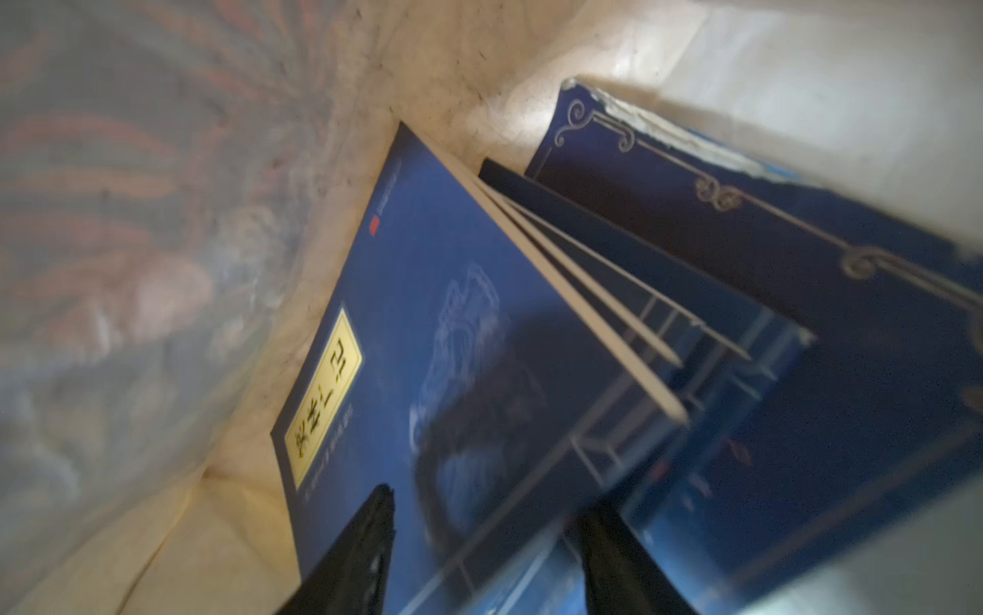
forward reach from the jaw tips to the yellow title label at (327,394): 2.3 inches
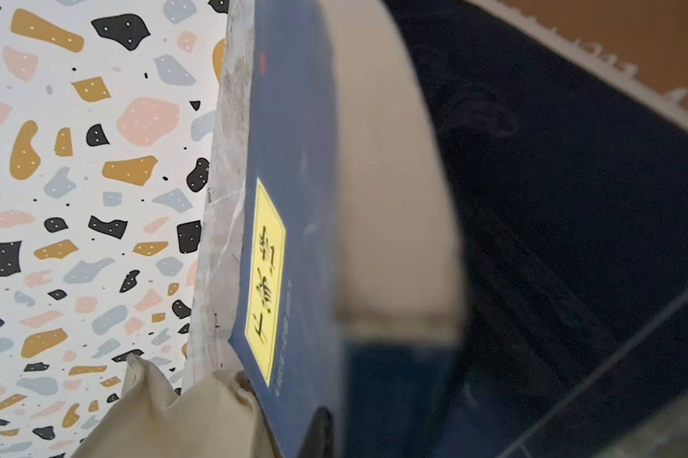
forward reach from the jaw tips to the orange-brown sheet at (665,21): 0.5 inches
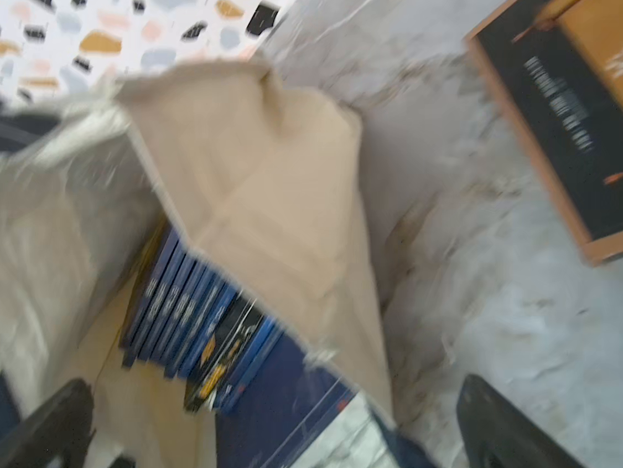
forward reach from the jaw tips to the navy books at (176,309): 7.2 inches
